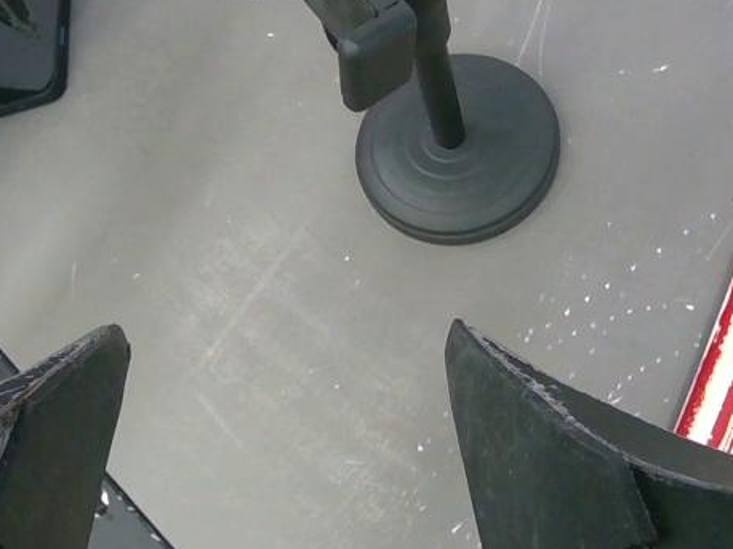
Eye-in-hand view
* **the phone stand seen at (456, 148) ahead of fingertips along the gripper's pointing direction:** 18.4 cm.
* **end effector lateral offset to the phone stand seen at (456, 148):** Right 8.9 cm.
